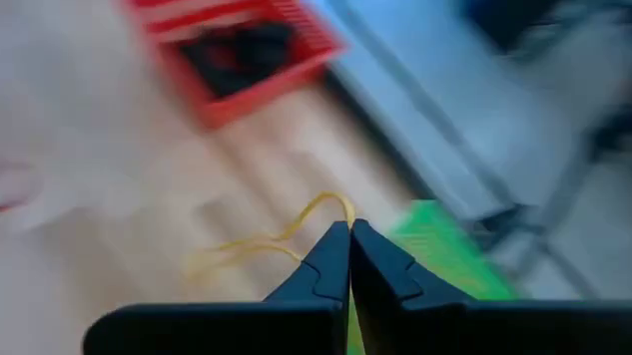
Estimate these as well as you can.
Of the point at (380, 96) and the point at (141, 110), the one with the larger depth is the point at (380, 96).
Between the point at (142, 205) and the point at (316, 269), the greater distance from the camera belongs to the point at (142, 205).
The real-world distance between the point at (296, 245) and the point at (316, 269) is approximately 202 mm.
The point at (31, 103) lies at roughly 238 mm from the camera.
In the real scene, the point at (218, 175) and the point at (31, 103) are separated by 140 mm, point to point.
